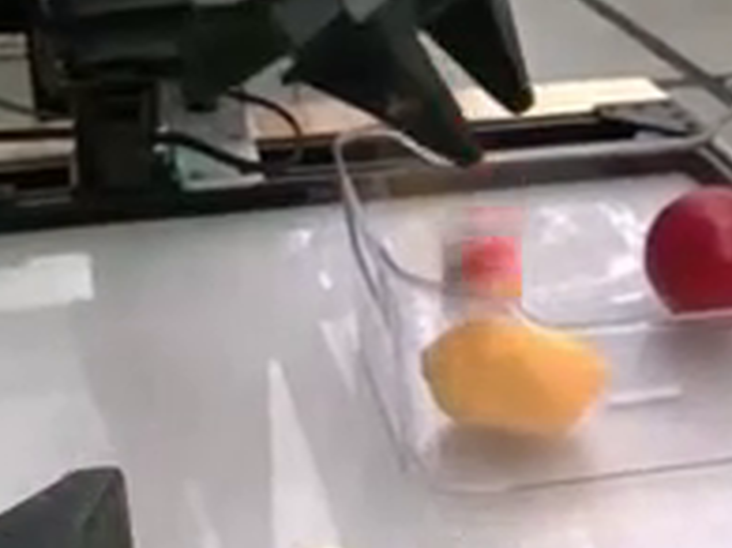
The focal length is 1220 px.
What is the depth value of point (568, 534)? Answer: From where the picture was taken, point (568, 534) is about 49 cm away.
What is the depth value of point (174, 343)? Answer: From where the picture was taken, point (174, 343) is about 62 cm away.
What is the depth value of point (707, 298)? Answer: From where the picture was taken, point (707, 298) is about 60 cm away.
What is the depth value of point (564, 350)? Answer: From where the picture was taken, point (564, 350) is about 50 cm away.
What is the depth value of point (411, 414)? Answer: From where the picture was taken, point (411, 414) is about 52 cm away.
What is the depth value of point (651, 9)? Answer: From where the picture was taken, point (651, 9) is about 371 cm away.
